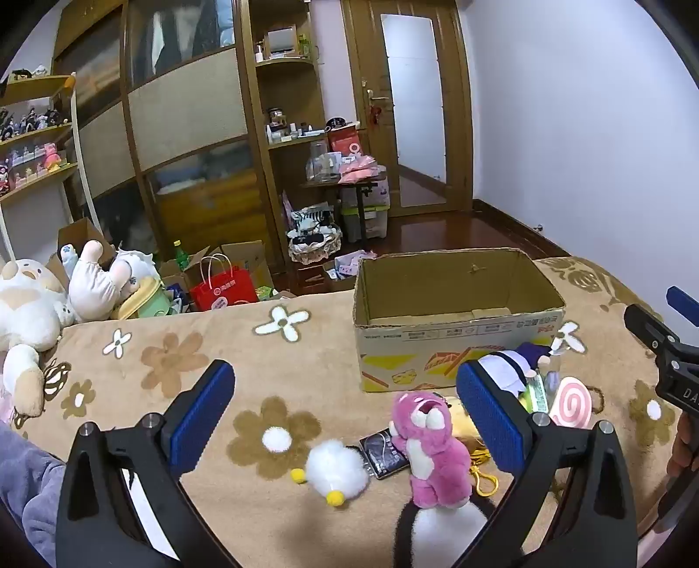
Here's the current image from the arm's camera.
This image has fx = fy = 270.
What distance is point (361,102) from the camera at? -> 1.53 m.
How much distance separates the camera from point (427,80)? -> 1.51 m.
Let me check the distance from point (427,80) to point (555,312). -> 2.05 m.
